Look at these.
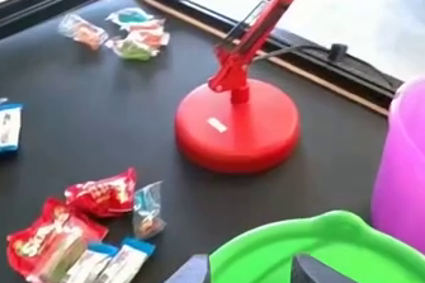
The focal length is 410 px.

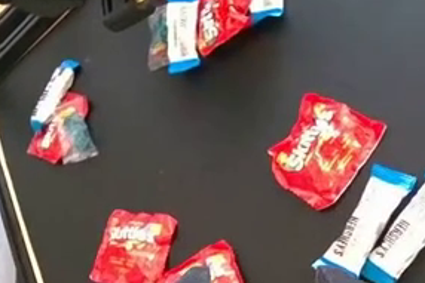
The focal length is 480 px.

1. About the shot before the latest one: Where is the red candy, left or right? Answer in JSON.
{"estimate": "left"}
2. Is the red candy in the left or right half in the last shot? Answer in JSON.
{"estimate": "right"}
